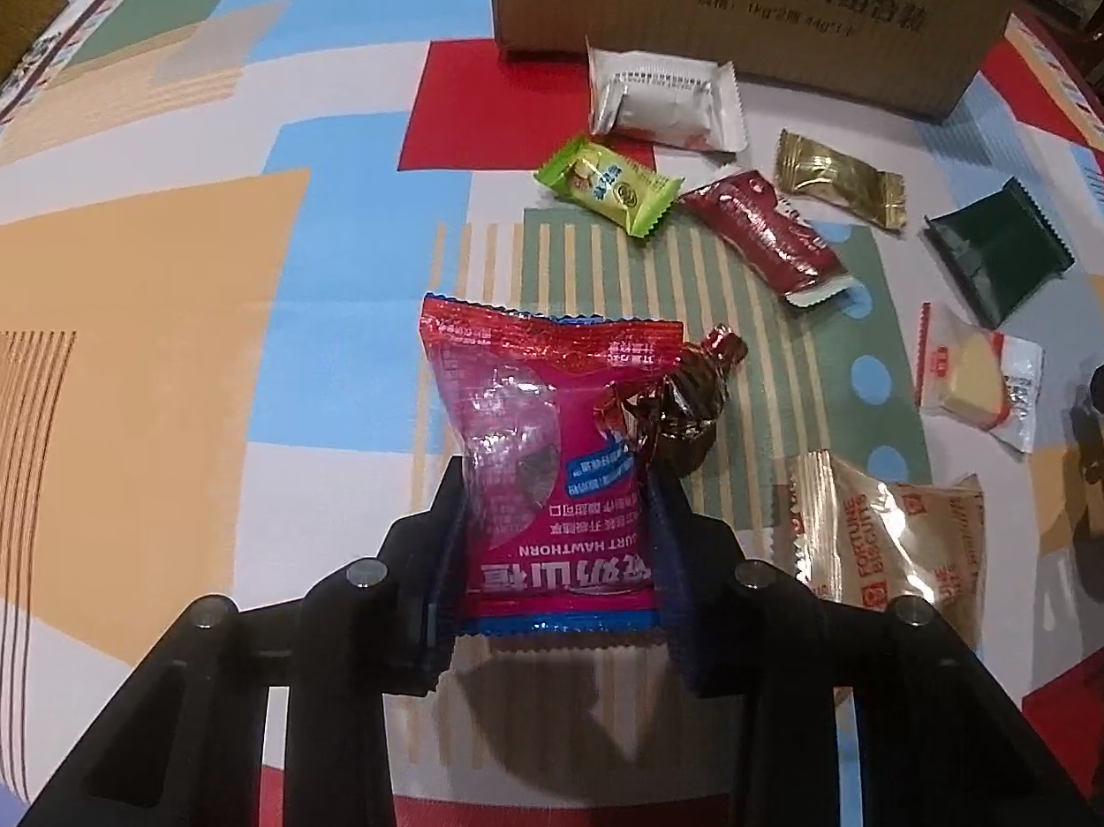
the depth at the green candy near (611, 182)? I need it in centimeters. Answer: 17.1 cm
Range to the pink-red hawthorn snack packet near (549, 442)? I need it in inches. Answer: 3.8 in
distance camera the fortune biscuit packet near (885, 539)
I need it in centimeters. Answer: 10.4 cm
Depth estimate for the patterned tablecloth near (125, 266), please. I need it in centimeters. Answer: 17.1 cm
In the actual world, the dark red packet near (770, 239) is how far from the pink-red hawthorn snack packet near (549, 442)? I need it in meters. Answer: 0.106 m
